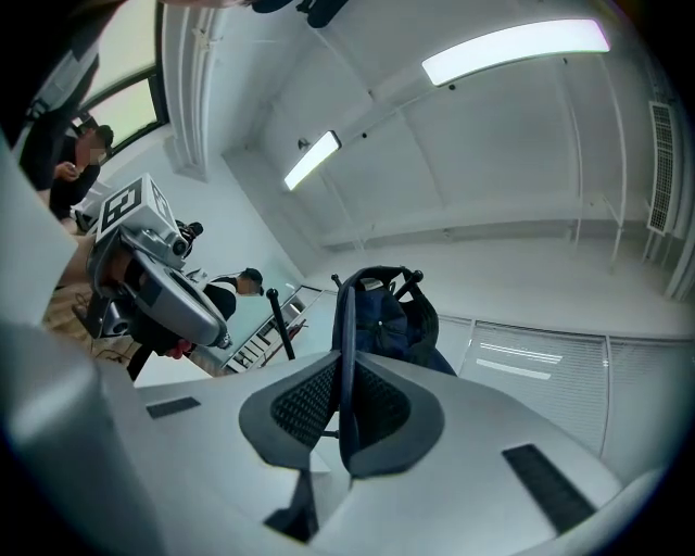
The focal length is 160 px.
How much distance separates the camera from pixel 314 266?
3.344 metres

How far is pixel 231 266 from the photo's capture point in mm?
2418

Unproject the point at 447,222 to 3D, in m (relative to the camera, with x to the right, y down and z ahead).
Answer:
(1.080, -0.582, 1.590)

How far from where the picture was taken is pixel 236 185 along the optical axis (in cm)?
229.8

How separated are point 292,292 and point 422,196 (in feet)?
8.922

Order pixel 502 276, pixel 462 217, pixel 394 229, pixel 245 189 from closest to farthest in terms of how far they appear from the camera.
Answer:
pixel 502 276 < pixel 462 217 < pixel 394 229 < pixel 245 189

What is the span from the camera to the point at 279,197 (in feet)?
9.120

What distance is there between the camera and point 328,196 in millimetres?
2467

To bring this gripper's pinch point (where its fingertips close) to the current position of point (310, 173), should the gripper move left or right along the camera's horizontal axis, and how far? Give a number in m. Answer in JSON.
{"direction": "left", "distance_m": 0.434}

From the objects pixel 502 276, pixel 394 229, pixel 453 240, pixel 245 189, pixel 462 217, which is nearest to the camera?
pixel 502 276

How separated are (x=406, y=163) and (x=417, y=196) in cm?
39.3

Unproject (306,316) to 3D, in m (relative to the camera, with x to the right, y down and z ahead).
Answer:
(-0.619, 0.606, 2.330)

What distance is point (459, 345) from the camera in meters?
1.016

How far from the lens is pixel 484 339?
928mm

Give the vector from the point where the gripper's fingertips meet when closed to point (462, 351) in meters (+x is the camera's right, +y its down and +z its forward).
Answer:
(0.814, 0.490, 0.870)

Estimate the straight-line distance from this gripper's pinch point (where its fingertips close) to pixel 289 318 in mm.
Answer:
2923

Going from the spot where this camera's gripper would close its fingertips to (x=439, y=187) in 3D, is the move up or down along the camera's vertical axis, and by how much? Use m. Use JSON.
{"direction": "up", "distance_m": 1.001}

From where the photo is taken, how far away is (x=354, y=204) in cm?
238.2

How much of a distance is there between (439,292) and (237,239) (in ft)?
9.942

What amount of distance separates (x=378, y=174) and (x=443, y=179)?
779 mm

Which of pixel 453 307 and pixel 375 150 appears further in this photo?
pixel 375 150

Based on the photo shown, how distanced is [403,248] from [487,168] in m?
1.446

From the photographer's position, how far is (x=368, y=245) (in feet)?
9.148

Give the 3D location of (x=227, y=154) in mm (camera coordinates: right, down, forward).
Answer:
(-2120, -2108, 2087)

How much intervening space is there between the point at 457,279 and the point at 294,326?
1904mm

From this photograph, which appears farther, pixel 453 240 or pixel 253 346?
pixel 253 346

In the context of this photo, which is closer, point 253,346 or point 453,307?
point 453,307
